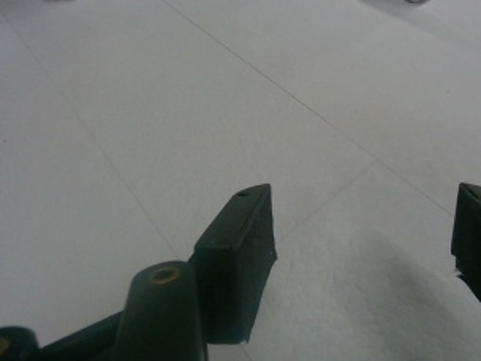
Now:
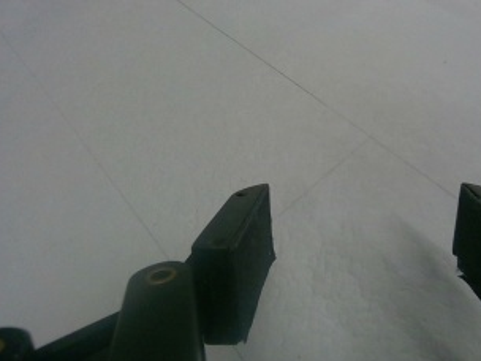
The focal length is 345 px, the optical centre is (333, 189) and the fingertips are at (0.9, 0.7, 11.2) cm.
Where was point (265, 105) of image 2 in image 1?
[279, 127]
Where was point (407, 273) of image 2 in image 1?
[410, 288]
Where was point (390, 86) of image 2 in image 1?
[396, 112]
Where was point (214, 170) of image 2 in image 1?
[230, 187]
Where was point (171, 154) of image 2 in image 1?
[190, 171]
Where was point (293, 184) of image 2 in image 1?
[305, 202]
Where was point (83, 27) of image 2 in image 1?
[109, 49]
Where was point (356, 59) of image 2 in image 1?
[365, 86]
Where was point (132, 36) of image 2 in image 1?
[155, 59]
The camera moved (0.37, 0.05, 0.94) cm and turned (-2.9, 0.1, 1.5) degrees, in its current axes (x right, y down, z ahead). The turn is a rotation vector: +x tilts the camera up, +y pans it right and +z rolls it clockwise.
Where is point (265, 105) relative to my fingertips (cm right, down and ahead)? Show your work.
In image 1: (279, 127)
Lens distortion: small, but there's too little parallax to triangulate reliably
Depth ≈ 16.4 cm
Right of the camera = (x - centre x) * depth / focal length = (265 - 333) * 16.4 / 345 = -3.2 cm
Down from the camera = (y - centre y) * depth / focal length = (105 - 189) * 16.4 / 345 = -4.0 cm
Offset = (right, down, depth) - fingertips = (-3.2, -4.0, 16.4) - (0.9, 0.7, 11.2) = (-4.1, -4.7, 5.2) cm
Would closing now pinch that exact spot? no
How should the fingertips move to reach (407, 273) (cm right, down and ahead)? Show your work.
In image 1: (410, 288)
Lens distortion: small
Without the rotation = (410, 288) rotated by (2.9, -0.1, -1.5) degrees = (411, 267)
Disparity in y = 267 - 273 = -6 px, too small to triangulate
Depth ≈ 11.9 cm
Right of the camera = (x - centre x) * depth / focal length = (407 - 333) * 11.9 / 345 = 2.6 cm
Down from the camera = (y - centre y) * depth / focal length = (273 - 189) * 11.9 / 345 = 2.9 cm
Offset = (right, down, depth) - fingertips = (2.6, 2.9, 11.9) - (0.9, 0.7, 11.2) = (1.7, 2.2, 0.7) cm
Would closing now pinch that exact spot? no
